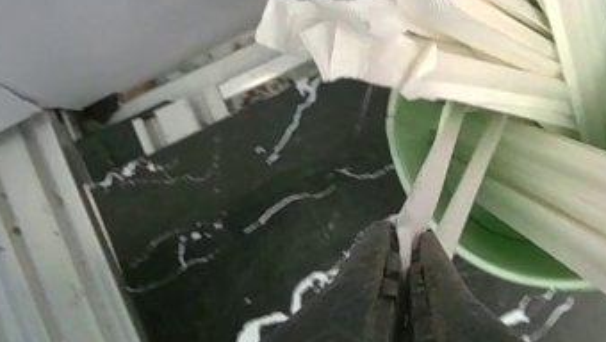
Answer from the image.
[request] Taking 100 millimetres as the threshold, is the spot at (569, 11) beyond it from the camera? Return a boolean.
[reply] true
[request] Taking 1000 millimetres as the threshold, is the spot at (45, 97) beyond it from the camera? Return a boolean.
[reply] false
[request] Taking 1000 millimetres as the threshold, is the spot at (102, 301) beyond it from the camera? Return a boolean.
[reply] false
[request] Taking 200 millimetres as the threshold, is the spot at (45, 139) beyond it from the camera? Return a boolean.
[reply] true
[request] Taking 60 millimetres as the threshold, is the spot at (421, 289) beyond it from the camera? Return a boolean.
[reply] true
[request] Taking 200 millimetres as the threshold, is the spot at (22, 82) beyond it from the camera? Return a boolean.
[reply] true
